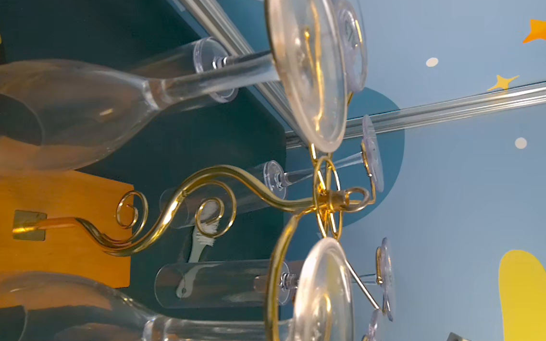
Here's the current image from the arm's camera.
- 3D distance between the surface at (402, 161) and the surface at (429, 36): 29.6 centimetres
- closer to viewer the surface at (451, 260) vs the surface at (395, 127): The surface at (451, 260)
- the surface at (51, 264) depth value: 36.3 centimetres
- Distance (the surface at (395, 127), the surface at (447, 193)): 21.1 centimetres
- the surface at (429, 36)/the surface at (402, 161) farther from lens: The surface at (402, 161)
